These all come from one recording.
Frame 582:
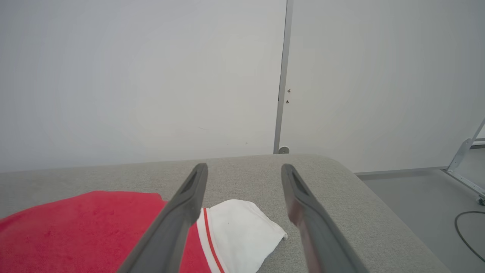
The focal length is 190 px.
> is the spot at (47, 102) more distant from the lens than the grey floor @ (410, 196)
no
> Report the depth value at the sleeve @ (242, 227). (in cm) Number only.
26
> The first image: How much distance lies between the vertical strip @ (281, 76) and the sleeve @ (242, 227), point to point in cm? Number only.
46
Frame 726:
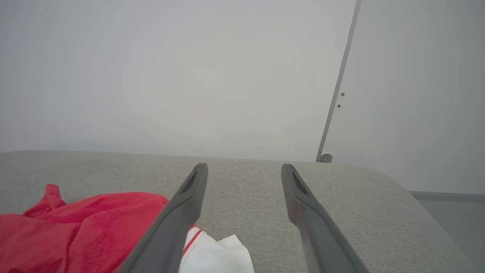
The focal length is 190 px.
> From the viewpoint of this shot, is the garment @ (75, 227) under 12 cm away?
no
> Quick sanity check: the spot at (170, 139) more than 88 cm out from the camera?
no
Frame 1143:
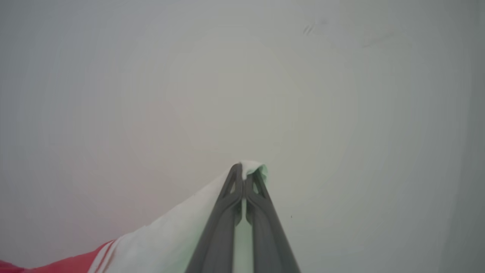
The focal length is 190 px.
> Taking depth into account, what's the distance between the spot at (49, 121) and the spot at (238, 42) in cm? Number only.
41
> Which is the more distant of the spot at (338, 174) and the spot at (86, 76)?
spot at (86, 76)
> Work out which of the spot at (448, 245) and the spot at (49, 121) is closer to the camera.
spot at (448, 245)
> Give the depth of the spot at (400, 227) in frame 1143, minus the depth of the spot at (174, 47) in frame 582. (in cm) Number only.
-24
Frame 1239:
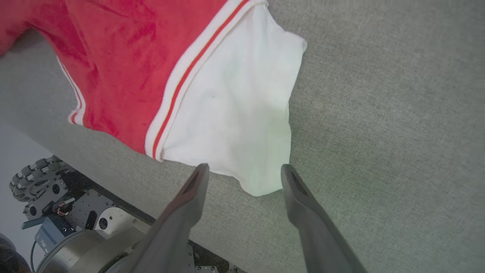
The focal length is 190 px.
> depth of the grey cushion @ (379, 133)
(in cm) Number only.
14
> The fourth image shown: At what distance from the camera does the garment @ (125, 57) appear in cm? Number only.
16
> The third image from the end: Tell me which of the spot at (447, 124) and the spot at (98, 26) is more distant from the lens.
spot at (447, 124)
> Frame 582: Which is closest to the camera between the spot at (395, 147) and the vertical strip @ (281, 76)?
vertical strip @ (281, 76)
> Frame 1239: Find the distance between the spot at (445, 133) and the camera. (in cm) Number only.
13
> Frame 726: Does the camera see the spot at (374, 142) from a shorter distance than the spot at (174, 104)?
no
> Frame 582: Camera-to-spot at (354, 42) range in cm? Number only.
60
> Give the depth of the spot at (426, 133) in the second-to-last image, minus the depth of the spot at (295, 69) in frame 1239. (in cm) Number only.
14
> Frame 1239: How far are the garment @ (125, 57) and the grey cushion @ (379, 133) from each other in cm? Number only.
22
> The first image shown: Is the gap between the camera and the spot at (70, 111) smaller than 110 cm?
yes
